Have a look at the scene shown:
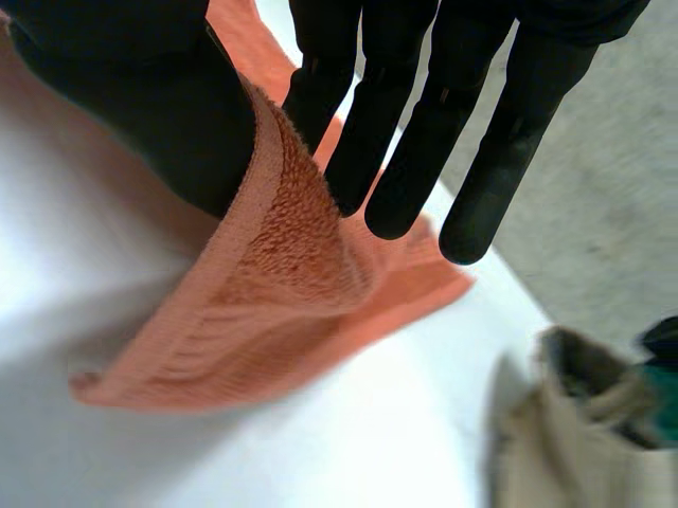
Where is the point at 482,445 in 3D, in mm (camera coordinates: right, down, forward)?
(107, 141, 301)

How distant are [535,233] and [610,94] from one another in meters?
0.200

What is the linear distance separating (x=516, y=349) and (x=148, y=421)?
398 mm

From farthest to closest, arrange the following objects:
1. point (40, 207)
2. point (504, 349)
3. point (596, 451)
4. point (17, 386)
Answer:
point (504, 349)
point (596, 451)
point (40, 207)
point (17, 386)

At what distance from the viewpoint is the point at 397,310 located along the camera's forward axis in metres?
0.324

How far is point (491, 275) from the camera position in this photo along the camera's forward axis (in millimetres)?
548

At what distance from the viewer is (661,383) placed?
279 millimetres

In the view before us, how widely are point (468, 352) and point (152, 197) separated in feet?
0.941

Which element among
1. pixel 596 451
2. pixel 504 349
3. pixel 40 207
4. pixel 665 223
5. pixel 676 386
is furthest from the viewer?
pixel 665 223

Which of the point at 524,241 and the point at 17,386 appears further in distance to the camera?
the point at 524,241

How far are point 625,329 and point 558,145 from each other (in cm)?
27.1

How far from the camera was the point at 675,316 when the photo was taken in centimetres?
33.6

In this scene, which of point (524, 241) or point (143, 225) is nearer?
point (143, 225)

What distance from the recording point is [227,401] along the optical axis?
0.181m

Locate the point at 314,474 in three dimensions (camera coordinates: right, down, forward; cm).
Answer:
(-1.0, 10.6, 19.6)

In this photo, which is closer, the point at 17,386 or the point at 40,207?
the point at 17,386

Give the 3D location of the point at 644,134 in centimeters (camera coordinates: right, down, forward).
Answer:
(38.8, -14.5, 51.9)

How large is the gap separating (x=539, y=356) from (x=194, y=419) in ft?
0.854

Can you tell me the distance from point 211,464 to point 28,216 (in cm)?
13.0

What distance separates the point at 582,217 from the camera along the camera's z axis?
0.571 metres

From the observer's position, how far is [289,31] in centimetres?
57.5

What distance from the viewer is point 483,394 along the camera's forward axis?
1.127 ft

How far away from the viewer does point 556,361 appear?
34.5 cm
